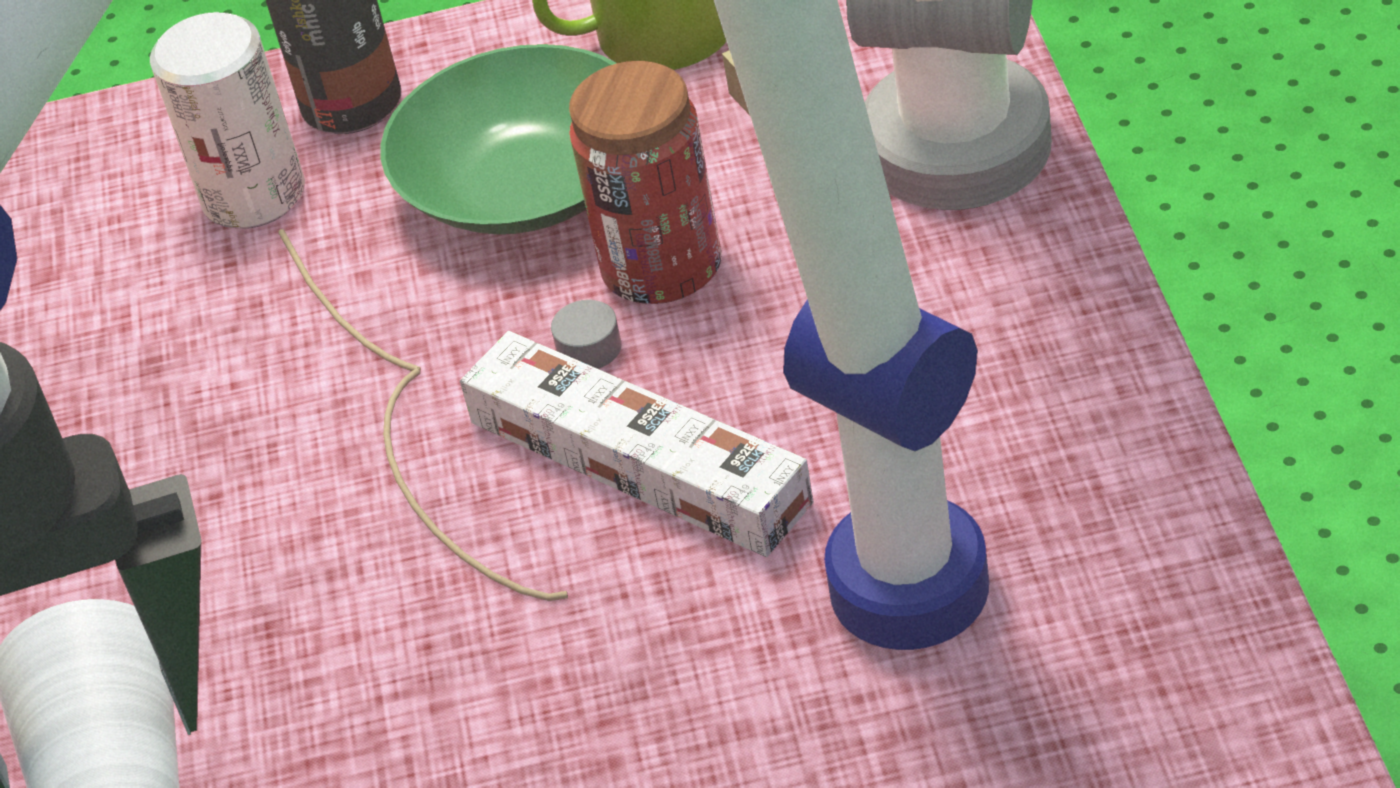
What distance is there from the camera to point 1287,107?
2892 millimetres

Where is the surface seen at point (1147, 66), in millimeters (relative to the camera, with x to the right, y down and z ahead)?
(477, -349, 2967)

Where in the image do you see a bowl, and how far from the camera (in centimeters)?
(492, 140), 172.8 centimeters

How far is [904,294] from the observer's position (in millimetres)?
1260

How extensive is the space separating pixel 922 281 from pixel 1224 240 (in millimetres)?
1240

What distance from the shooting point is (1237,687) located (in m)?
1.37

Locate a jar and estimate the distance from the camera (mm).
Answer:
(644, 182), 1538 mm

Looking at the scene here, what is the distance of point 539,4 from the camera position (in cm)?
174.3

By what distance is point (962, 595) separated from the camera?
139.2 cm

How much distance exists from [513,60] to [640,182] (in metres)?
0.23

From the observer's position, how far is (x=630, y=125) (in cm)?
152.3

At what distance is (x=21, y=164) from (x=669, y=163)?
1.594 feet

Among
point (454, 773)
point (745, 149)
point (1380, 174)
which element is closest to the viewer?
point (454, 773)

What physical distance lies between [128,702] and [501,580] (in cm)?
49.8

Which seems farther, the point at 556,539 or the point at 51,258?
the point at 51,258

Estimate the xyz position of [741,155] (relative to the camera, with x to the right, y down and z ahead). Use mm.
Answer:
(25, -145, 1694)

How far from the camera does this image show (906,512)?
53.45 inches

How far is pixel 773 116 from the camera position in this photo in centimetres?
115.4

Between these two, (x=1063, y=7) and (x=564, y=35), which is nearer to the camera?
(x=564, y=35)
